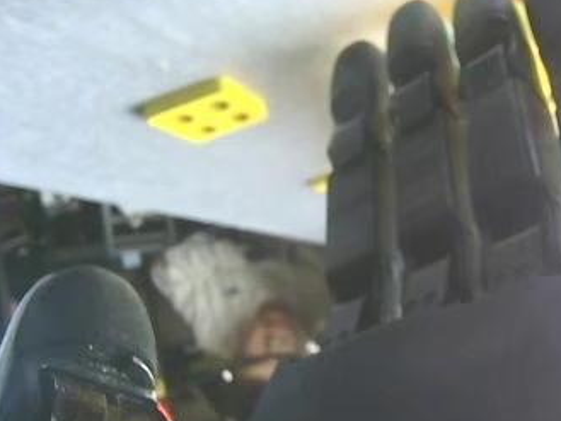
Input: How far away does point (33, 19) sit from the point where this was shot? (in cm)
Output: Roughly 19.7 cm.
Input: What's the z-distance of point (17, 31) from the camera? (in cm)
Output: Roughly 20.1 cm.
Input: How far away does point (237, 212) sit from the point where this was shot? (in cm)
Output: Roughly 44.1 cm.
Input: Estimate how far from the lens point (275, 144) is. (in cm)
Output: Roughly 33.4 cm.
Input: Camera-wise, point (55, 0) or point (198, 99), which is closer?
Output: Point (55, 0).
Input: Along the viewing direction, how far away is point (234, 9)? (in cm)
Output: Roughly 20.9 cm.
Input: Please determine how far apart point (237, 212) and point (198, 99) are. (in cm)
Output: Roughly 19.3 cm.
